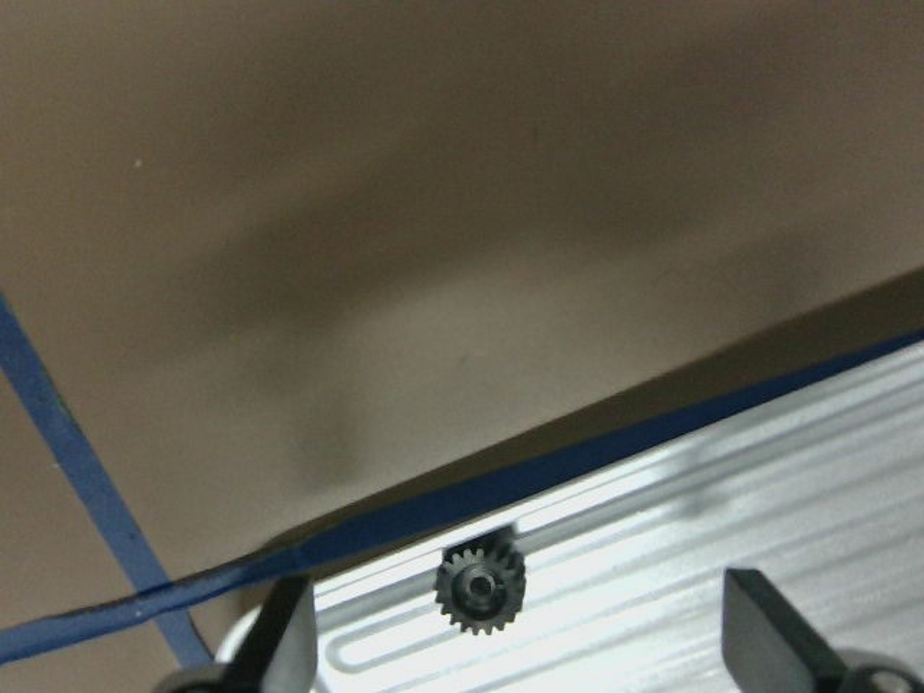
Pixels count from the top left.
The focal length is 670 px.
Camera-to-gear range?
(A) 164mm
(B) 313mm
A
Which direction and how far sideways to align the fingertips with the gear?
left 8mm
